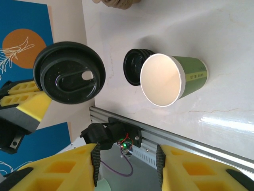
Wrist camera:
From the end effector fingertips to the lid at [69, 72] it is 129 mm.
